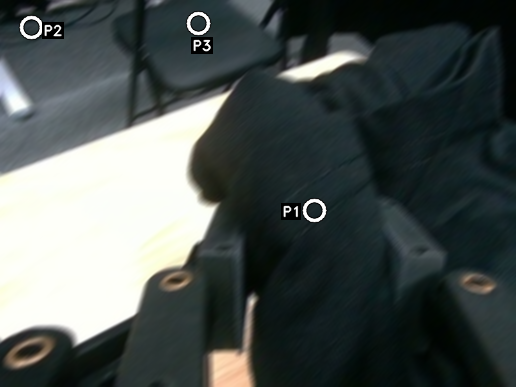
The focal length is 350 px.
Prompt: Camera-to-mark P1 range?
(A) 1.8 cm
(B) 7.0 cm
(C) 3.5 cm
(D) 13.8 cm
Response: B

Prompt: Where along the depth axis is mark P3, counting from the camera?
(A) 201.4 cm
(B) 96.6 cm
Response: B

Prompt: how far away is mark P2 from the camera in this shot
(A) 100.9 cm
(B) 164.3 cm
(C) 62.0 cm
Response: B

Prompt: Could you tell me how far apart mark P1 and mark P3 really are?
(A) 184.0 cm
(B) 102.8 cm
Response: B

